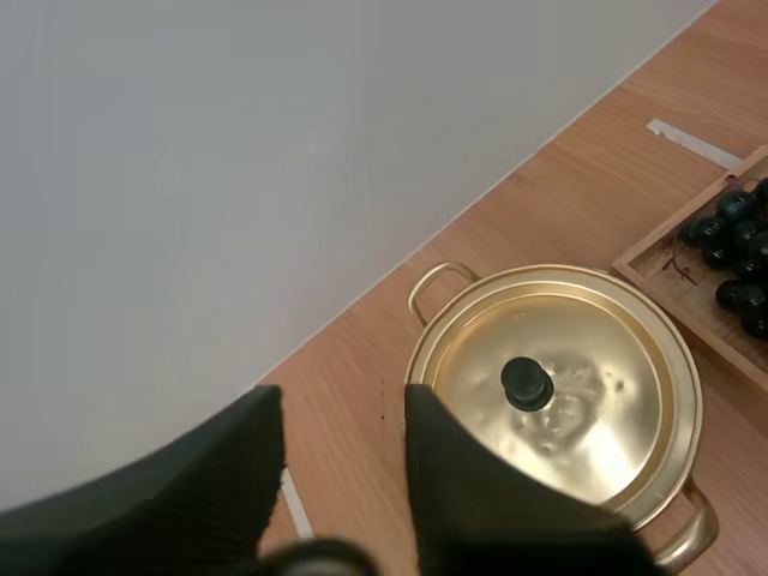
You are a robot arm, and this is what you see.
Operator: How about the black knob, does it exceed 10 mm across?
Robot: yes
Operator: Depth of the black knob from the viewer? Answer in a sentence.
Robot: The estimated depth of the black knob from the camera is 254 mm.
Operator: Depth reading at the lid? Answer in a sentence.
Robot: In this image, the depth of the lid is roughly 278 mm.
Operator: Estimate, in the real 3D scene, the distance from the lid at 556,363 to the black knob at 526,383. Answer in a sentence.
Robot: The distance separating the lid at 556,363 and the black knob at 526,383 is roughly 35 mm.
